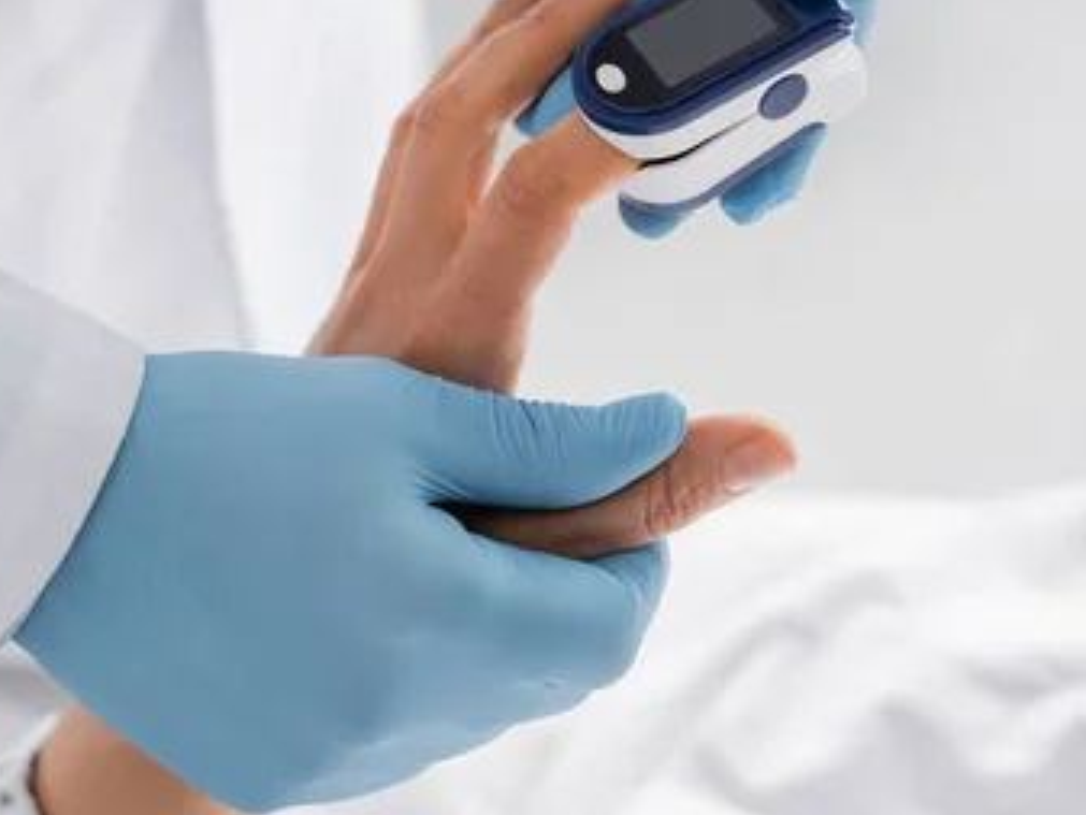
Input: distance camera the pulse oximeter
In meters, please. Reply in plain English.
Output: It's 0.772 m away.
